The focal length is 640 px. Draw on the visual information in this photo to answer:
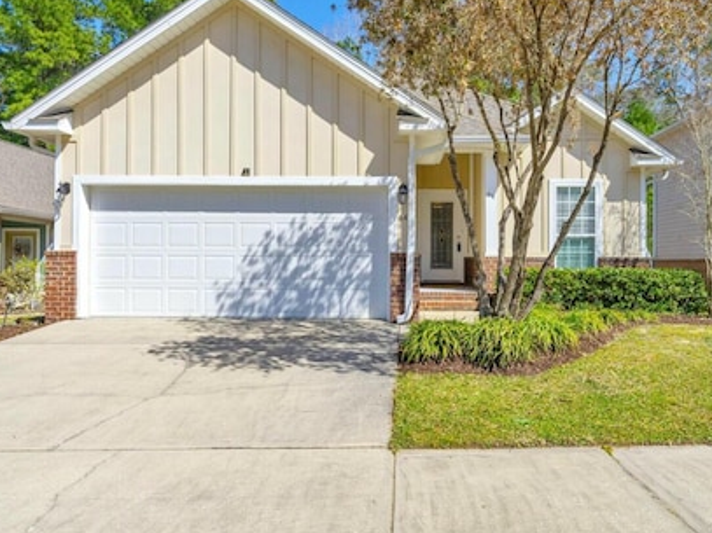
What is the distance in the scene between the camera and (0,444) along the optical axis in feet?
17.7

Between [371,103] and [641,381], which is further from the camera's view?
[371,103]

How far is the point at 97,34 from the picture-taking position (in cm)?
2930

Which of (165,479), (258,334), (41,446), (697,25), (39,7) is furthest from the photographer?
(39,7)

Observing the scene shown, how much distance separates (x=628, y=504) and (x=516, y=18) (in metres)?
4.86

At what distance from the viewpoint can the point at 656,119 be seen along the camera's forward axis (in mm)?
28804

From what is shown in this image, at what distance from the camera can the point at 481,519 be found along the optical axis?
3.65 m

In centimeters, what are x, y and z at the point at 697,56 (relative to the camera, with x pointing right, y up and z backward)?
(423, 260, -742)

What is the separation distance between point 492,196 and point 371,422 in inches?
291

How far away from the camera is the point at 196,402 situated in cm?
644

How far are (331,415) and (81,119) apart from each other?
7.77 meters

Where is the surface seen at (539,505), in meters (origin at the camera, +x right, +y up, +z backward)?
(1.10, -1.42, -3.78)

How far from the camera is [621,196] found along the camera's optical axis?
515 inches

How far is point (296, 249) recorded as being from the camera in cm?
1089

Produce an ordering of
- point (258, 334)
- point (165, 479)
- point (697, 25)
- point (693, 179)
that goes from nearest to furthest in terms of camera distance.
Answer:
1. point (165, 479)
2. point (697, 25)
3. point (258, 334)
4. point (693, 179)

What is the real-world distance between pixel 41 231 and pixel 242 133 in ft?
31.6

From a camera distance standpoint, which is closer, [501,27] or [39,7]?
[501,27]

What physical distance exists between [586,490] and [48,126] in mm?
10035

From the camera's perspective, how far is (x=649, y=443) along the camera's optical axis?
4.82m

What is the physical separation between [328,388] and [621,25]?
4907mm

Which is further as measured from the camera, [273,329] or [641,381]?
[273,329]

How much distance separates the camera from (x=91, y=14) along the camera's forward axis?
2934 centimetres

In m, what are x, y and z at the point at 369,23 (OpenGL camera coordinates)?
(0.18, 2.98, -7.60)
